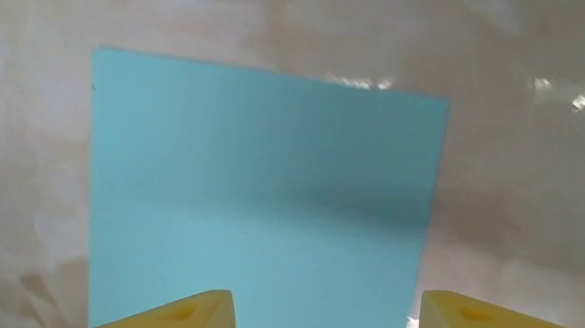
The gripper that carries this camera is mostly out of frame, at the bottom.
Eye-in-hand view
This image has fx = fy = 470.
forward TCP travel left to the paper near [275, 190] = 3.4 cm
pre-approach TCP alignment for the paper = 1.3 cm to the left, 0.8 cm up
